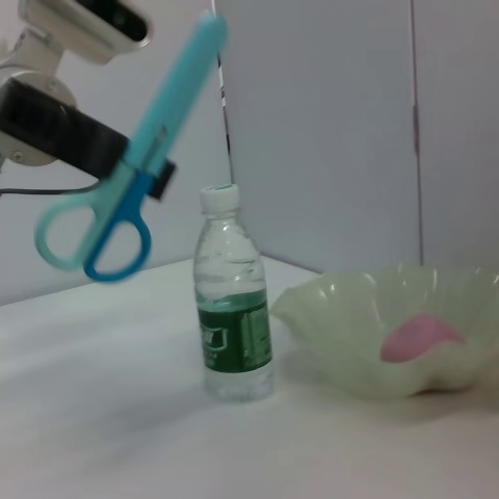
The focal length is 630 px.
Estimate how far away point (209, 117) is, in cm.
98.8
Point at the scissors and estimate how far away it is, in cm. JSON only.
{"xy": [116, 202], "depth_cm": 39.3}
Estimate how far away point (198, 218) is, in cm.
101.2
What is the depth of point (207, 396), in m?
0.548
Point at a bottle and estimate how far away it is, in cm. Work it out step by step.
Location: (230, 276)
Endpoints: (221, 187), (241, 400)
Span in the image = √((241 - 221)² + (400 - 187)²) = 214 px
True span ≈ 17.9 cm
Distance from the camera = focal length · true span / span in the image = 630 · 17.9 / 214 = 52.7 cm
